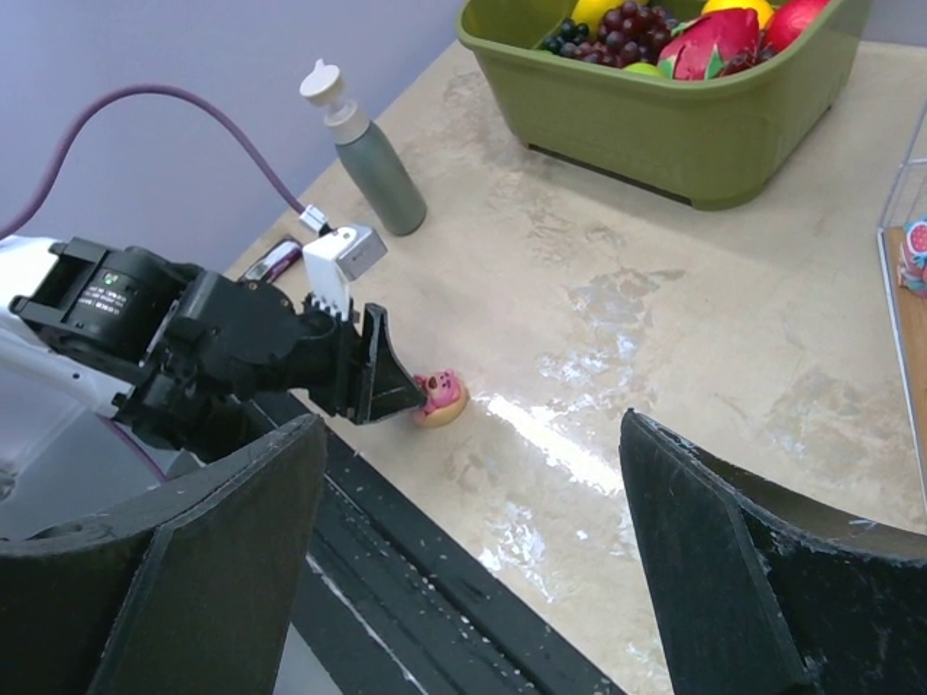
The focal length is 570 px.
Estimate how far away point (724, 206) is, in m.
0.575
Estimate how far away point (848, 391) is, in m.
0.452
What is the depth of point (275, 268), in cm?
76.6
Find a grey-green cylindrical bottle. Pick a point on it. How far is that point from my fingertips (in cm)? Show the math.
Where the fingertips would meet: at (469, 425), depth ≈ 14.9 cm
Grey-green cylindrical bottle: at (371, 162), depth ≈ 64.6 cm
Forward = object depth − fingertip depth = 64.6 − 14.9 = 49.7 cm
Right of the fingertips ≈ -11.6 cm
Down from the fingertips ≈ -23.8 cm
Distance = √(forward² + right² + down²) = √(49.7² + (-11.6)² + (-23.8)²) = 56.3 cm
